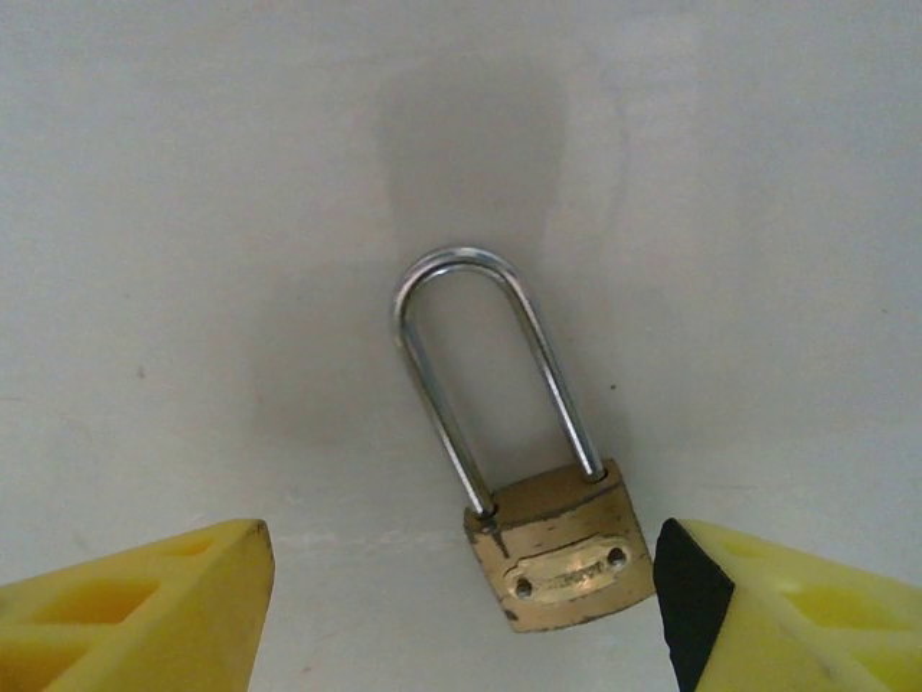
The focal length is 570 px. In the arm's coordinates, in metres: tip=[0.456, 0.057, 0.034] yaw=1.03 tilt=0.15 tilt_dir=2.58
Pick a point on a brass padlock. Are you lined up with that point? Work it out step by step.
Brass padlock: pixel (559, 548)
Spot straight below the gripper: (465, 513)
Offset right in the image ≈ 0.016 m
Offset up in the image ≈ -0.004 m
Image right, in the arm's axes = (cos(yaw), sin(yaw)) = (cos(1.03), sin(1.03)) = (0.515, 0.857)
Image up, in the arm's axes = (-sin(yaw), cos(yaw)) = (-0.857, 0.515)
Move = offset right × image right + offset up × image up = 0.016 × (0.515, 0.857) + (-0.004) × (-0.857, 0.515) = (0.012, 0.012) m
New position = tip + move = (0.456, 0.057) + (0.012, 0.012) = (0.468, 0.069) m
Distance to move = √(0.012² + 0.012²) = 0.017 m
Lined up (within 0.02 m)? 0.017 < 0.02, so yes
